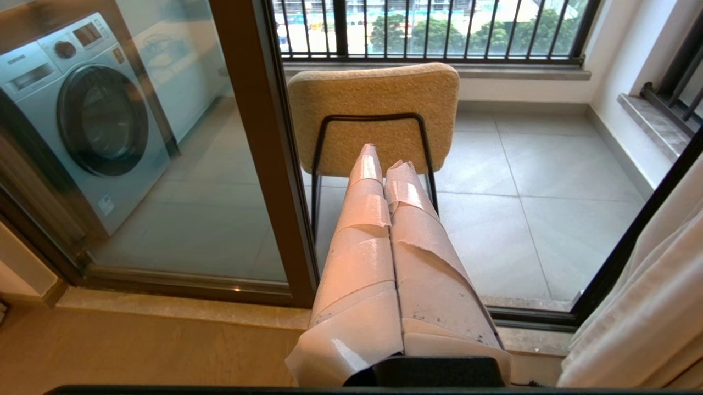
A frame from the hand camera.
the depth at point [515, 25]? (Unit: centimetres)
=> Roughly 206.1 centimetres.
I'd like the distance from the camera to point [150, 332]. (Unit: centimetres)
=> Roughly 124.7 centimetres.
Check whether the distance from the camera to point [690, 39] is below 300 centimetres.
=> Yes.
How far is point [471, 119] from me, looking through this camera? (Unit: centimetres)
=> Roughly 224.7 centimetres.
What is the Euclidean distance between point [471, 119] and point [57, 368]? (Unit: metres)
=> Roughly 2.313 metres.
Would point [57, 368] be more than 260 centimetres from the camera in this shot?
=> No.
